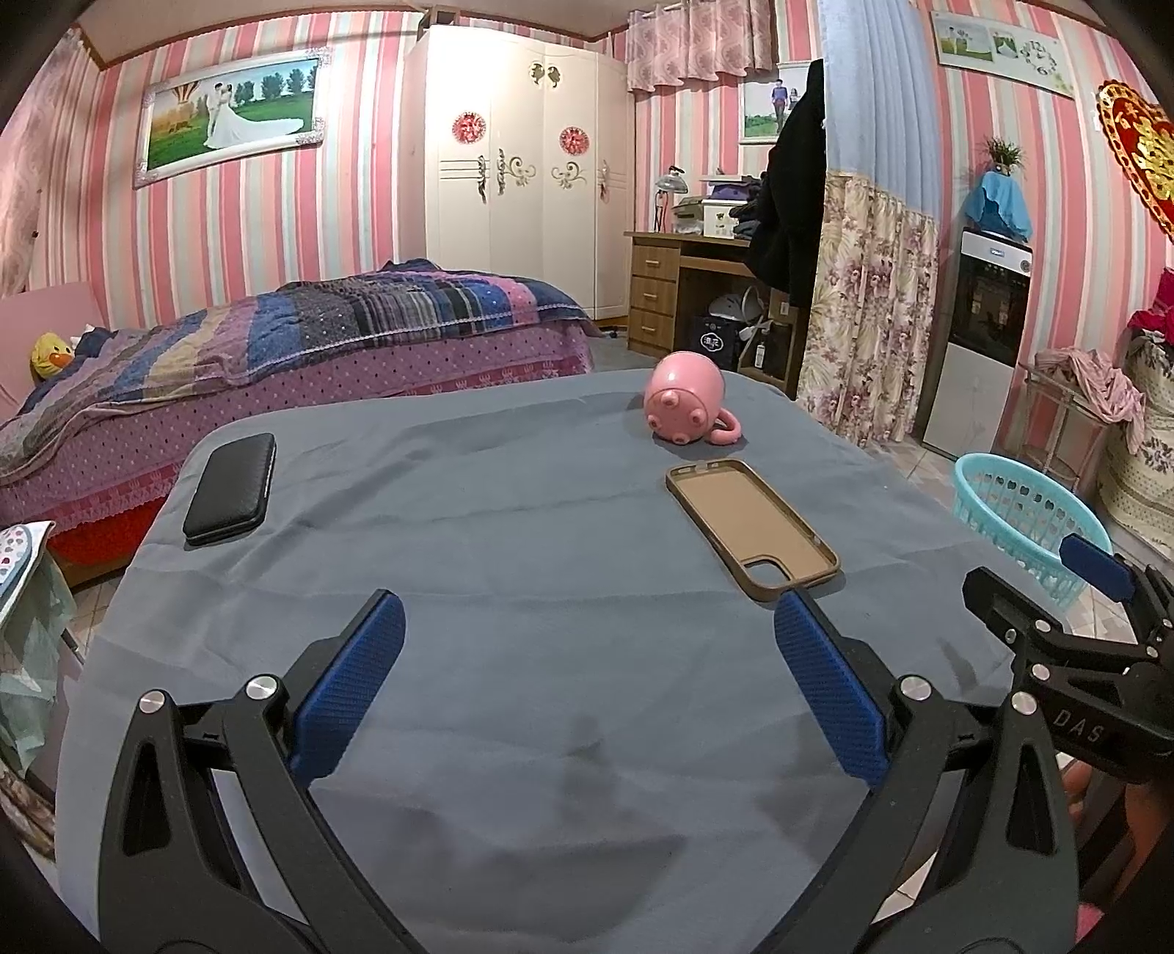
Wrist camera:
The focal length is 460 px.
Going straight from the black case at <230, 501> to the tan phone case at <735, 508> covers 41.1 cm.
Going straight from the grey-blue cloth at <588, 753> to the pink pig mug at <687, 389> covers 31.9 cm.
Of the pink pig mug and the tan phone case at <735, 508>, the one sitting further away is the pink pig mug.
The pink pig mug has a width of 7.8 cm.
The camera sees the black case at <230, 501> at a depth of 29.1 cm.
